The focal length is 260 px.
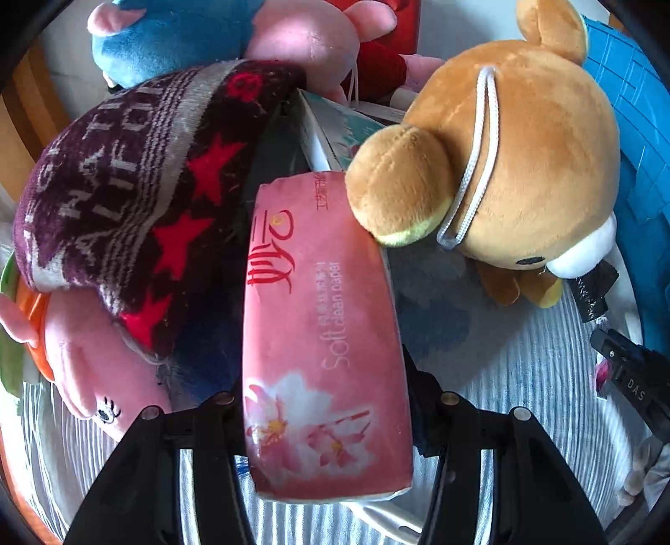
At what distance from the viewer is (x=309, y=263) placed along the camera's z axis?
0.084 metres

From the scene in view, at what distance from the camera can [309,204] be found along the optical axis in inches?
3.67

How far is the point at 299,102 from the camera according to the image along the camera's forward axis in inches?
4.53

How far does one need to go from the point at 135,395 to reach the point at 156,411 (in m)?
0.064

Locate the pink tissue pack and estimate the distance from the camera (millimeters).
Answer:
[323, 302], 80 millimeters

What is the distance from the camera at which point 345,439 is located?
0.206ft

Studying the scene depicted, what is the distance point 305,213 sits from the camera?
9.2cm

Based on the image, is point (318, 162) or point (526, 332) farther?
point (526, 332)

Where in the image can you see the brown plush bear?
(524, 159)

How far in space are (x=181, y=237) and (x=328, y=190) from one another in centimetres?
6.8

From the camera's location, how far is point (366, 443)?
6.2 cm

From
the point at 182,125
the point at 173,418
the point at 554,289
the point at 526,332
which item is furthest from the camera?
the point at 526,332

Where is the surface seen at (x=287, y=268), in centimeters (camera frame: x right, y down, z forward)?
(-1.5, -0.5, 8.4)

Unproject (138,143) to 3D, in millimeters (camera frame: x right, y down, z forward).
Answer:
(-86, -62, 76)

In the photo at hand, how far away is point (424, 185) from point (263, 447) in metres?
0.094

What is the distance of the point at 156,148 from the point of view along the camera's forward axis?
8.2 centimetres

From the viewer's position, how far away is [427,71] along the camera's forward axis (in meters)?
0.229

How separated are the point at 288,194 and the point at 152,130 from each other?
0.241 feet

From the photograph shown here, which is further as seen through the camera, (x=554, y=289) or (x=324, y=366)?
(x=554, y=289)
